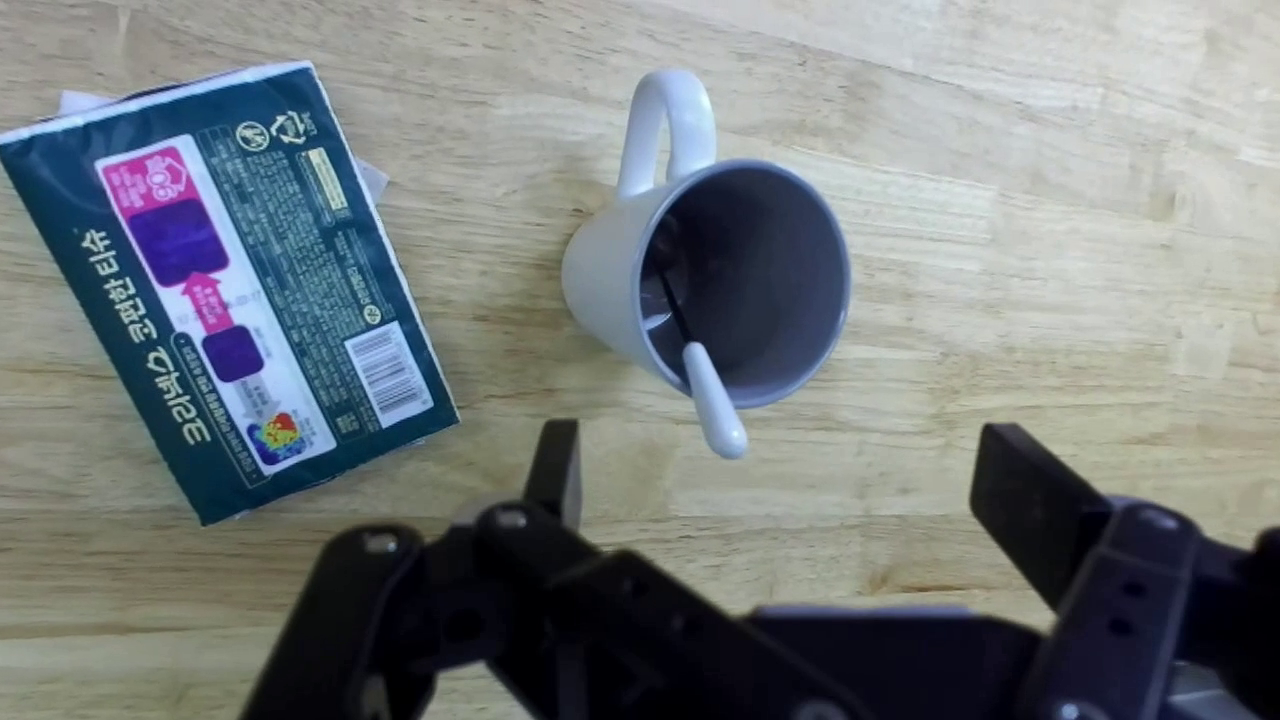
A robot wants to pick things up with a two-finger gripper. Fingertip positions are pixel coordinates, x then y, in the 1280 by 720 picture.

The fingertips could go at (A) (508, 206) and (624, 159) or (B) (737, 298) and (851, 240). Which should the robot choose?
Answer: B

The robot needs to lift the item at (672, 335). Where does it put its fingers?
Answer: [[652, 426], [869, 366]]

